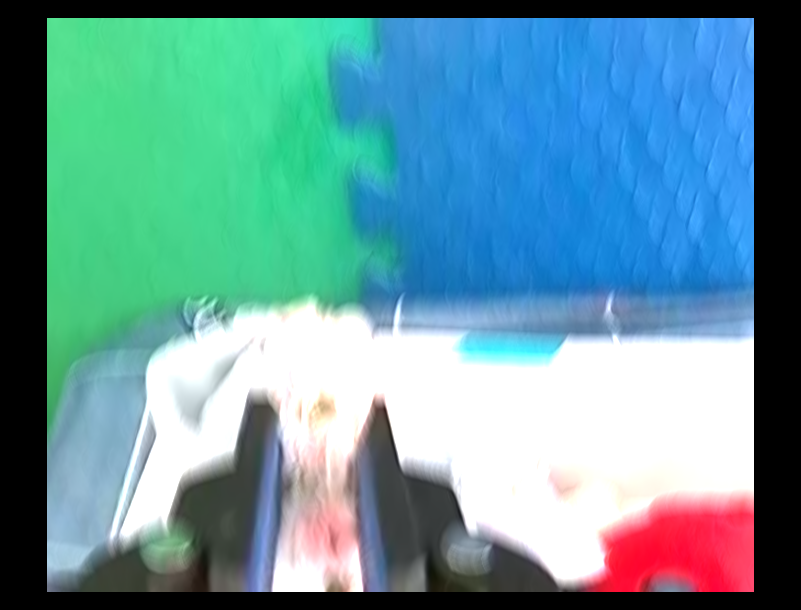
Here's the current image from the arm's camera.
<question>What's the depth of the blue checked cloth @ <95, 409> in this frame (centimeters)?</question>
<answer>34.6 cm</answer>
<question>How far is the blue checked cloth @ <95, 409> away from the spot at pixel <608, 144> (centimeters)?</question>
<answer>31.2 cm</answer>
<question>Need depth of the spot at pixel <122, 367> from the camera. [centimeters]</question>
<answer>37.0 cm</answer>
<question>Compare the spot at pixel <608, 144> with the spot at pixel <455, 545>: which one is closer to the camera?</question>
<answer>The spot at pixel <455, 545></answer>
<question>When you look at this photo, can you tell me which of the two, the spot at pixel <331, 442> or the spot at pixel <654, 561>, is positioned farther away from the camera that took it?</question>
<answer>The spot at pixel <654, 561></answer>
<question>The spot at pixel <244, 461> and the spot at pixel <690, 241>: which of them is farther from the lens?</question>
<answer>The spot at pixel <690, 241></answer>
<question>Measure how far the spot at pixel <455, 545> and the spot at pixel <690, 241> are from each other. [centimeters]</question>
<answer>34.6 cm</answer>
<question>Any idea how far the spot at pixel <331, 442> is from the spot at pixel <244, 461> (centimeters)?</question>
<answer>2.1 cm</answer>
